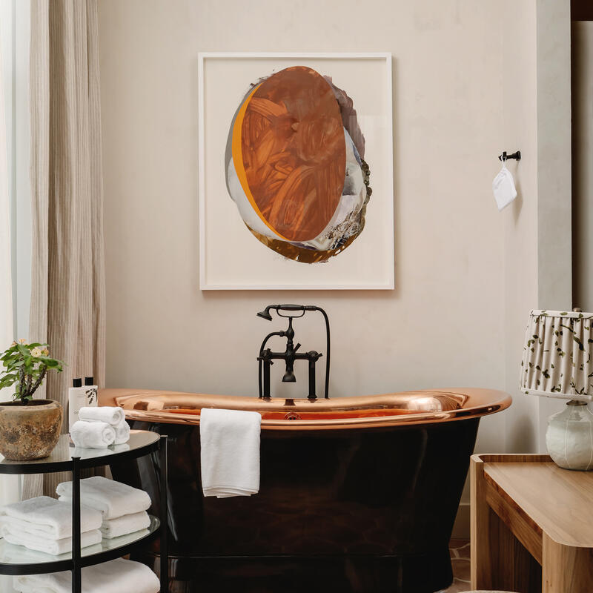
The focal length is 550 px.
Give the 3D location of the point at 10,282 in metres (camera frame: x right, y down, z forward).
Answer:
(-0.94, -0.04, 1.81)

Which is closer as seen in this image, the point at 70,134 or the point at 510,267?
the point at 70,134

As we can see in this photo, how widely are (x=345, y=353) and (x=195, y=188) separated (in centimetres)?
108

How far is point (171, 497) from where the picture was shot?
1993 mm

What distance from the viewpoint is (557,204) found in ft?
7.29

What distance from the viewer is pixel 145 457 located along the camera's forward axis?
80.8 inches

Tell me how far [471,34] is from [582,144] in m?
0.82

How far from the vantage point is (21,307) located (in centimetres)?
195

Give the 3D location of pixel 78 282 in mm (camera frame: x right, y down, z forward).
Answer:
(-876, -55, 2227)

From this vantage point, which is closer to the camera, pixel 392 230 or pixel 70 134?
pixel 70 134

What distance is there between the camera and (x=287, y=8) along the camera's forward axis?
2.68 m

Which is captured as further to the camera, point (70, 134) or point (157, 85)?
point (157, 85)

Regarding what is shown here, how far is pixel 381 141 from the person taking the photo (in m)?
2.67

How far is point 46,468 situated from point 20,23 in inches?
61.2

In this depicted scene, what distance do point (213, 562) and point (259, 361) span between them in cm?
82

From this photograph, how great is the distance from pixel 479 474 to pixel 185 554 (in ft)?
3.72

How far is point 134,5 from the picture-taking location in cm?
268

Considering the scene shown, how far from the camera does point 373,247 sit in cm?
266

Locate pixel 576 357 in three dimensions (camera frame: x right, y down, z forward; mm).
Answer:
(728, 159, 1439)

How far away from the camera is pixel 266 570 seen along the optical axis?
2.03 m

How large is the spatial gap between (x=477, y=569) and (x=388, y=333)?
52.4 inches
